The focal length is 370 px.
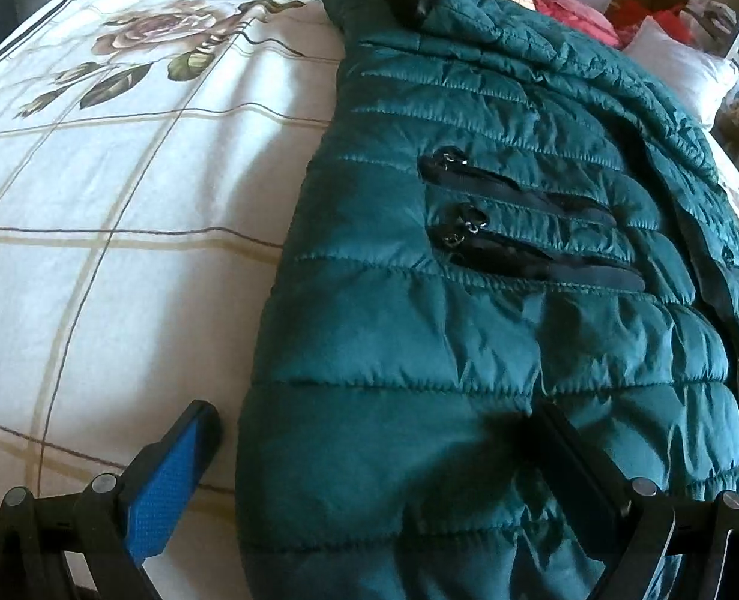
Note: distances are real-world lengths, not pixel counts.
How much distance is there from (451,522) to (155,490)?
7.4 centimetres

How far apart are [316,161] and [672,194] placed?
26.5 centimetres

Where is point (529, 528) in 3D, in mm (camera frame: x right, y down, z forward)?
(45, 64, 83)

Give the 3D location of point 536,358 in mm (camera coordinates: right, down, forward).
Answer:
(55, 19, 112)

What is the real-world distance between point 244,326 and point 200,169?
0.089 meters

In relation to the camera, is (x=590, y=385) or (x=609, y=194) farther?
(x=609, y=194)

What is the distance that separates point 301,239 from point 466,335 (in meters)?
0.061

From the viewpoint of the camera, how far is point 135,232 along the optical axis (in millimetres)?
139

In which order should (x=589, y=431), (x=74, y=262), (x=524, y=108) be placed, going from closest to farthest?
(x=589, y=431) < (x=74, y=262) < (x=524, y=108)

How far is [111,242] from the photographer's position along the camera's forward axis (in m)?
0.135

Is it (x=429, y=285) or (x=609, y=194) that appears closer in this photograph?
(x=429, y=285)

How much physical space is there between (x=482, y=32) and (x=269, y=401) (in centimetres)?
25.2

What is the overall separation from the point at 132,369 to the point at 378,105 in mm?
164

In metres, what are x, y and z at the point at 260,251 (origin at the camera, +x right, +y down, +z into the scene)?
(-0.044, -0.020, 0.145)

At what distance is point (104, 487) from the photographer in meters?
0.061

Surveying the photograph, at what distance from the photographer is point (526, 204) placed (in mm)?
154

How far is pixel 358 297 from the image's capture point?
0.110 metres

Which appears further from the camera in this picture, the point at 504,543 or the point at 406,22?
the point at 406,22

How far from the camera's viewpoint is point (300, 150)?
0.180 m

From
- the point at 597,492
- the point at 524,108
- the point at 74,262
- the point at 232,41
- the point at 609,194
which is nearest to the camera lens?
the point at 597,492

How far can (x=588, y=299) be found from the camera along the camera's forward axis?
0.415ft

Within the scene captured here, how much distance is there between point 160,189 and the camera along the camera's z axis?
153mm

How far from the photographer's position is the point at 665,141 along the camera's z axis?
0.806 feet
